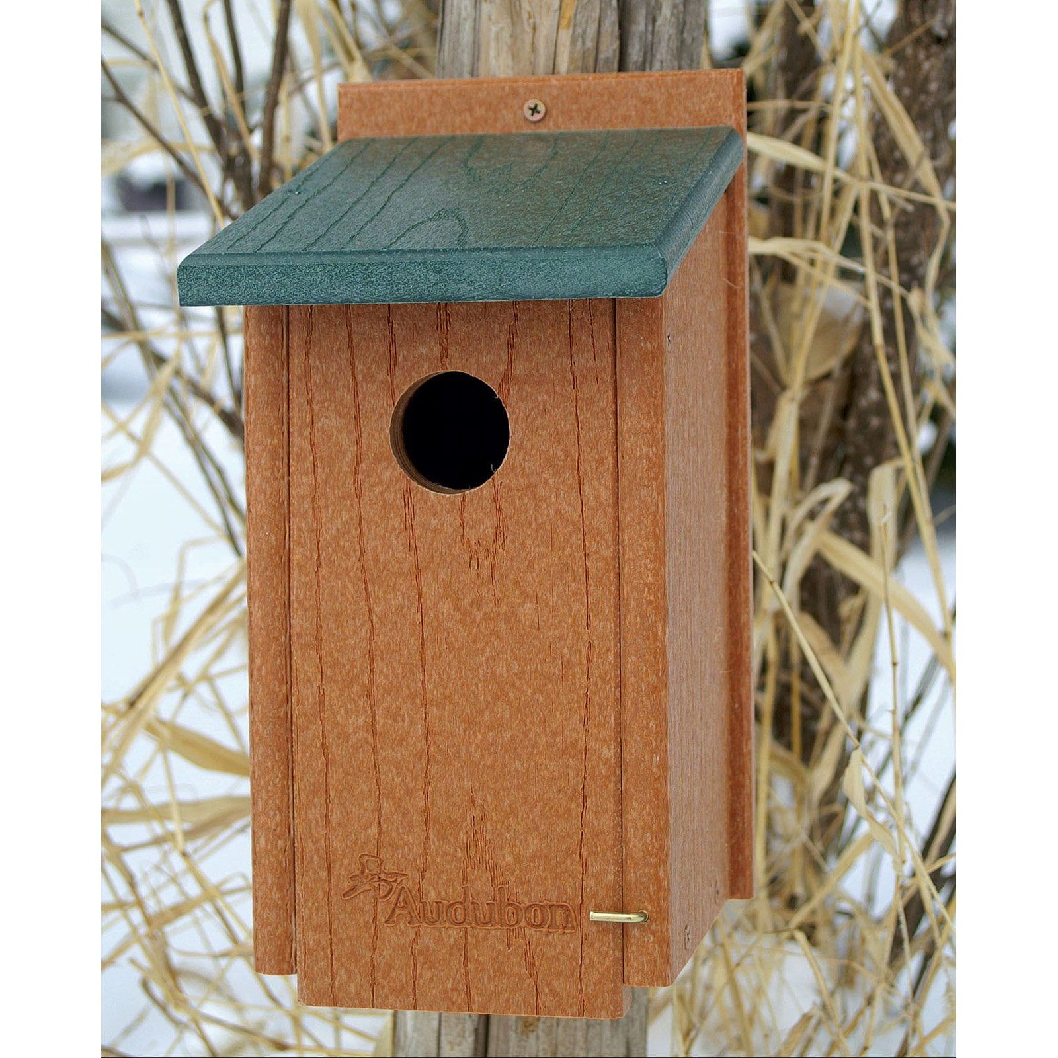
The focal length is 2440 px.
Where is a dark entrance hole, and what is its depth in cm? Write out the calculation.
Location: (449, 432)
Edges: (449, 371), (451, 491)
Apparent span = sqrt((451 - 449)**2 + (491 - 371)**2) = 120 px
True span ~ 4.2 cm
Distance from the camera = focal length * true span / apparent span = 2440 * 4.2 / 120 = 85.4 cm
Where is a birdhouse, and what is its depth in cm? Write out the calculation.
Location: (496, 541)
Edges: (484, 1010), (516, 84)
Apparent span = sqrt((516 - 484)**2 + (1010 - 84)**2) = 927 px
True span ~ 28.3 cm
Distance from the camera = focal length * true span / apparent span = 2440 * 28.3 / 927 = 74.5 cm
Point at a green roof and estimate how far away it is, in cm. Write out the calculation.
Location: (473, 220)
Edges: (181, 262), (727, 182)
Apparent span = sqrt((727 - 181)**2 + (262 - 182)**2) = 552 px
True span ~ 16.3 cm
Distance from the camera = focal length * true span / apparent span = 2440 * 16.3 / 552 = 72.1 cm
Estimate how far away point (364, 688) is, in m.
0.75
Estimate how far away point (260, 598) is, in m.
0.76
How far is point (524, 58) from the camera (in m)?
0.83
